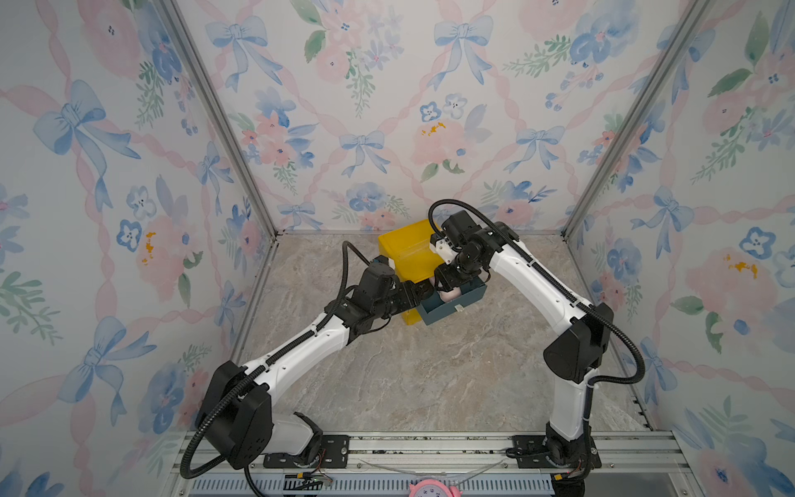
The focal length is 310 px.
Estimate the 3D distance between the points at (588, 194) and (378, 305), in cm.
90.2
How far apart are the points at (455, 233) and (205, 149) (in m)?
0.740
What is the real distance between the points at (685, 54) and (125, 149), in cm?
126.7
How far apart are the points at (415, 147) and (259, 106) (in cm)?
47.4
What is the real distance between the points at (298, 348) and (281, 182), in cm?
78.2
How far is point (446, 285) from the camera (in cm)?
74.9
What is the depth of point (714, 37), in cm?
68.7
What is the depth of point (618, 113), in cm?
90.6
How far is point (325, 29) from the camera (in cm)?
76.2
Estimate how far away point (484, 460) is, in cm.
75.1
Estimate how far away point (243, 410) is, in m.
0.411
